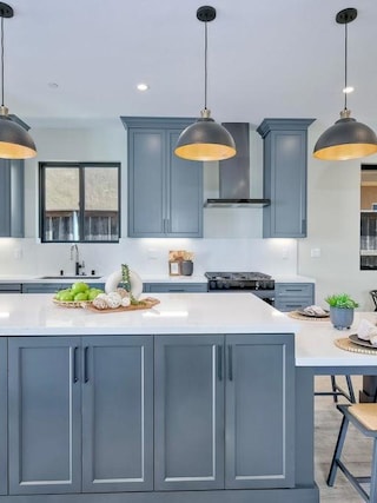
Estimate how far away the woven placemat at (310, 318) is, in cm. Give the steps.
Opposite edges: (287, 314), (329, 319)
Physical size ≈ 28.2 cm
Size in pixels = √((329 − 287)² + (319 − 314)²) = 42 px
Focal length ≈ 360 px
Depth = focal length × physical size / size in pixels = 360 × 28.2 / 42 = 241.7 cm
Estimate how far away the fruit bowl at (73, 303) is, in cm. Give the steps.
Opposite edges: (52, 301), (88, 304)
Physical size ≈ 20.7 cm
Size in pixels = √((88 − 52)² + (304 − 301)²) = 36 px
Depth = focal length × physical size / size in pixels = 360 × 20.7 / 36 = 207.0 cm
